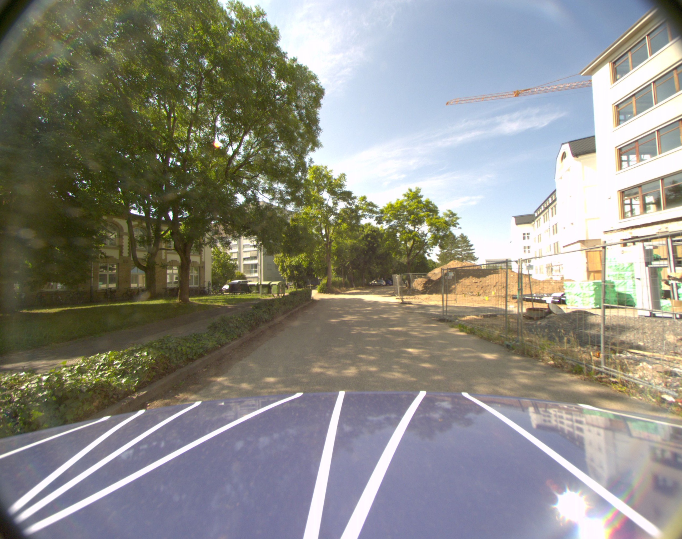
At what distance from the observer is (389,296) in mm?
22455

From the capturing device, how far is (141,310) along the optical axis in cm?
1190

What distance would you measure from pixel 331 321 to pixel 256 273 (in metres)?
49.7

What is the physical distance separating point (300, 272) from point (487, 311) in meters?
32.2

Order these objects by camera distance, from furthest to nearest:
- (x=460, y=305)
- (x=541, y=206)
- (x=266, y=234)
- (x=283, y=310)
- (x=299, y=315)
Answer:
(x=541, y=206) → (x=460, y=305) → (x=299, y=315) → (x=283, y=310) → (x=266, y=234)

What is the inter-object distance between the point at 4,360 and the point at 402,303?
15.5 metres

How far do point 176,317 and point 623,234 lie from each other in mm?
32866

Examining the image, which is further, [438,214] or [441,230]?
[438,214]

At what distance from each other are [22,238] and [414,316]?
14.6m

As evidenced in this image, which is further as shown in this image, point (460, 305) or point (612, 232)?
point (612, 232)

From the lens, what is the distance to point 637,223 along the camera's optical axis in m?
19.2

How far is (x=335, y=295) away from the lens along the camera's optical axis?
81.0 ft

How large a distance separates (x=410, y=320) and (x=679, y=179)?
2491cm

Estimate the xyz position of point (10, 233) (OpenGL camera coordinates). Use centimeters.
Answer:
(-1075, 124, -775)

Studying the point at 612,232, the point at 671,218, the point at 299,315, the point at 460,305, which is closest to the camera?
the point at 299,315

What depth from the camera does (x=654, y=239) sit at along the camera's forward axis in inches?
731

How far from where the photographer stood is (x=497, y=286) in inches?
809

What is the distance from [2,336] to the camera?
20.4 ft

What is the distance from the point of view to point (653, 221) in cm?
1818

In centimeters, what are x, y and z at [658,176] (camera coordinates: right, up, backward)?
(2365, 713, -1794)

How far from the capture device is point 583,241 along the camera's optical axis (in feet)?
102

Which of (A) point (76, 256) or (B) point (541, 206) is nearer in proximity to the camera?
(A) point (76, 256)

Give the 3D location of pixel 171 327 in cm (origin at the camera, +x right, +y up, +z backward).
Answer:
(-572, -186, -801)
